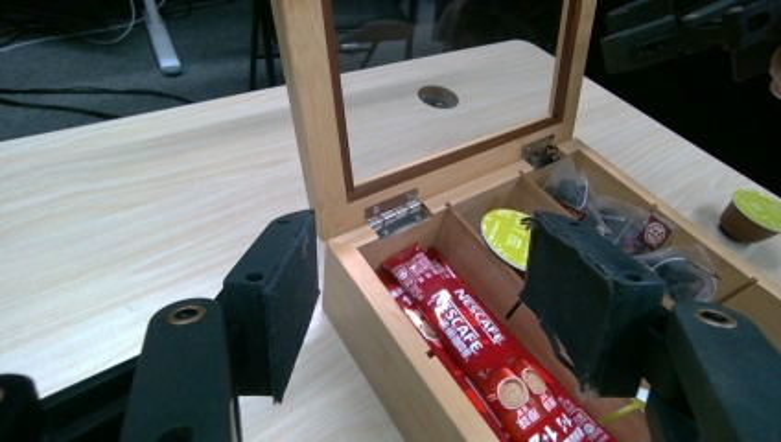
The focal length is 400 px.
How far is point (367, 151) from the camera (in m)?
0.222
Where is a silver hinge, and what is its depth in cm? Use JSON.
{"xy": [400, 212], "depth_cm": 23.8}
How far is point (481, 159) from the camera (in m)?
0.267
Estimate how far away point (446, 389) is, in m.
0.173
